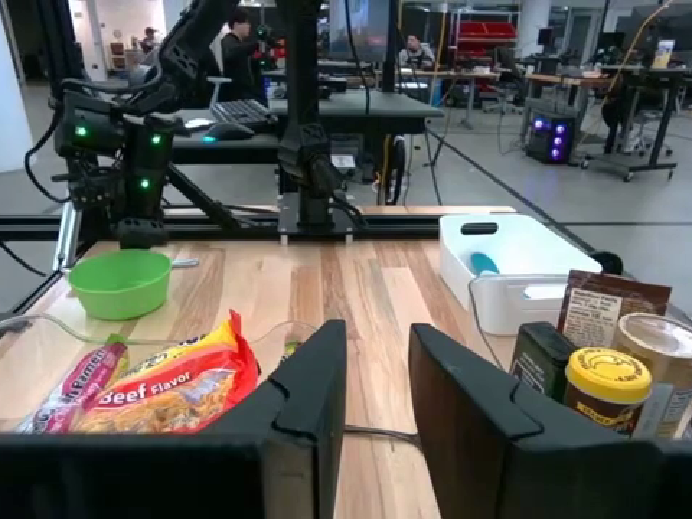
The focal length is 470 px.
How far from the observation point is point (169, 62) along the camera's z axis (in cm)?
56.6

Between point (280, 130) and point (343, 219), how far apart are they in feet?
1.81

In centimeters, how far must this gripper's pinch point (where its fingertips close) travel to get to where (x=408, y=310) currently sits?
49.5

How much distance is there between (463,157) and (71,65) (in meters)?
4.61

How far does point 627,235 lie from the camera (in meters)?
3.21

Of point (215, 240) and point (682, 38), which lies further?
point (682, 38)

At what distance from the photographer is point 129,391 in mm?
275

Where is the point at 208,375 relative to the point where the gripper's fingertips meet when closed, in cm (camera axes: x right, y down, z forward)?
(-9.1, 5.0, 16.9)

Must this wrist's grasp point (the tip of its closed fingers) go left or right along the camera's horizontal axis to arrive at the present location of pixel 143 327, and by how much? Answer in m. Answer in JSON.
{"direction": "left", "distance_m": 0.243}

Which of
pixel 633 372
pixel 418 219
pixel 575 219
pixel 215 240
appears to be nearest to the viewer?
pixel 633 372

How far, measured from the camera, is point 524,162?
4967mm

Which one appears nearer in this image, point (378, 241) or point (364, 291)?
point (364, 291)

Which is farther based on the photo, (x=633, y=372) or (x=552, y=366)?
(x=552, y=366)

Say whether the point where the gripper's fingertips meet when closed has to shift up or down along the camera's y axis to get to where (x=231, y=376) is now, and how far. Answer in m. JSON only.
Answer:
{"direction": "down", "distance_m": 0.050}

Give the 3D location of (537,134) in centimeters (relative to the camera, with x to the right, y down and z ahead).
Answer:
(199.1, -130.2, 492.1)

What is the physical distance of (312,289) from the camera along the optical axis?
63.6 cm

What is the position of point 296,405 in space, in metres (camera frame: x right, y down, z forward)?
(-0.007, 0.020, 0.065)

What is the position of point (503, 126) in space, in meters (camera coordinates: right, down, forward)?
(1.938, -1.640, 5.795)

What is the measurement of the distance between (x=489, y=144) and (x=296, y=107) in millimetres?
5047

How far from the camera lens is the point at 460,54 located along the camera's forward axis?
198.94 inches

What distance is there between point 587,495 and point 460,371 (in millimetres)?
34

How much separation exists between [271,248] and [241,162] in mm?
518

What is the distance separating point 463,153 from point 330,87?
3834 millimetres

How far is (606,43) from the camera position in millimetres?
4341

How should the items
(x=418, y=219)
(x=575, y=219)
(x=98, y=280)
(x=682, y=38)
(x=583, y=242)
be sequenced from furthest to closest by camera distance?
(x=682, y=38) → (x=575, y=219) → (x=583, y=242) → (x=418, y=219) → (x=98, y=280)

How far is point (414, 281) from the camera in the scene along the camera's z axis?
2.193 feet

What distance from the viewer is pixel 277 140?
1.23m
